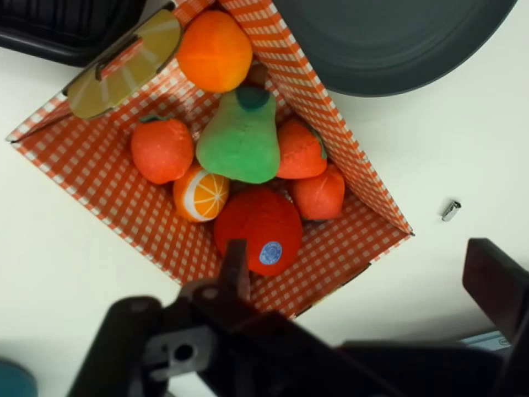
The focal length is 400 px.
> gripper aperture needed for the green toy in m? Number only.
0.056
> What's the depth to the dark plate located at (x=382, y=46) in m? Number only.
0.356
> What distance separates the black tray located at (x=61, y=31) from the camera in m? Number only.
0.305
